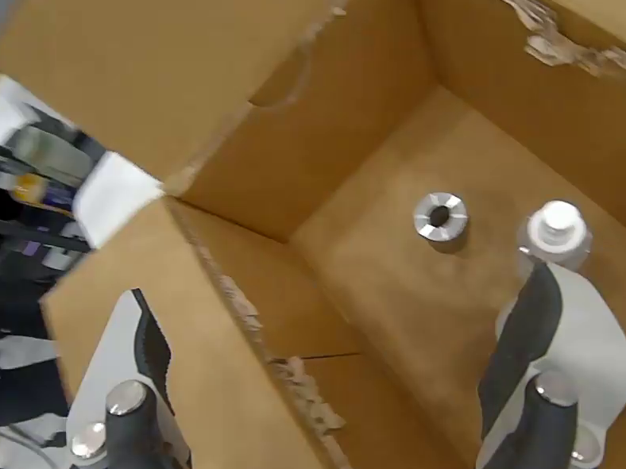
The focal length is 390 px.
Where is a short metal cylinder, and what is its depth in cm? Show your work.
Position in the image: (441, 215)
Edge pixels: (414, 222), (468, 222)
Span in pixels = 468 - 414 = 54 px
Physical span ≈ 4.1 cm
Depth = focal length × physical span / span in pixels = 390 × 4.1 / 54 = 29.6 cm
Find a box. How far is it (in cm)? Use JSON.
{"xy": [603, 25], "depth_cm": 16.6}
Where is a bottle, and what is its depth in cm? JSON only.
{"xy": [557, 235], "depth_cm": 19.3}
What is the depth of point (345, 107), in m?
0.324
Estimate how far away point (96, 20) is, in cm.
20.3
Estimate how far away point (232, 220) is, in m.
0.339
